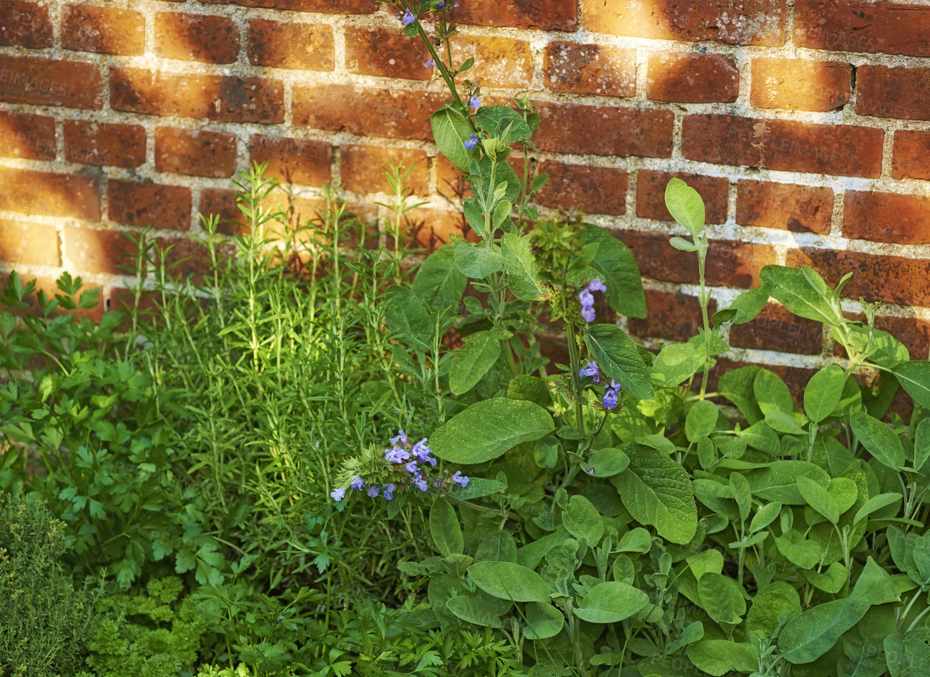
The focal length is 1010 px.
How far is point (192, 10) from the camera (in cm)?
113.9
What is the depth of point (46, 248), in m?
1.23
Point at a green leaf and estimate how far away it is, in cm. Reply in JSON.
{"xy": [489, 430], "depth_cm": 93.3}
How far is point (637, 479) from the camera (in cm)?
95.0
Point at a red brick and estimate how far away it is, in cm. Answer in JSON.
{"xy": [784, 144], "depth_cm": 108.0}
